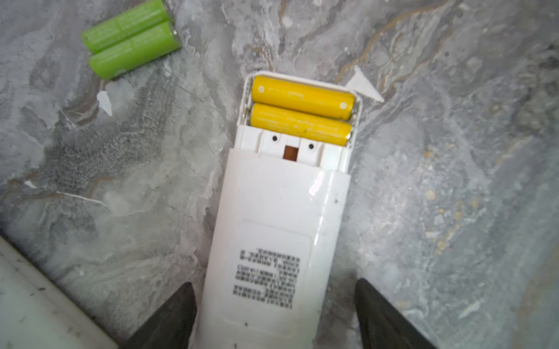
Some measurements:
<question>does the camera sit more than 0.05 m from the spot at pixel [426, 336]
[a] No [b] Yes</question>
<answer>b</answer>
